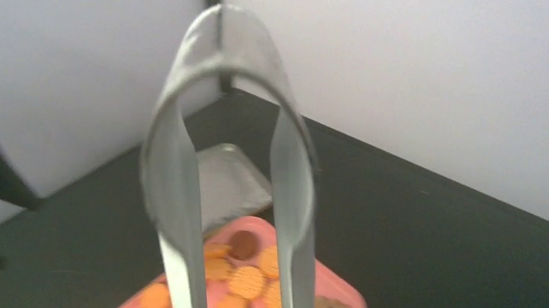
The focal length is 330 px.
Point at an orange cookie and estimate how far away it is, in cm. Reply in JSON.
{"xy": [247, 279], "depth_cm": 42.6}
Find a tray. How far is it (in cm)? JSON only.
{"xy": [235, 187], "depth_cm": 56.4}
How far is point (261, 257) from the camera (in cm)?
44.9
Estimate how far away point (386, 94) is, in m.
0.561
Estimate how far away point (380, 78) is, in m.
0.551
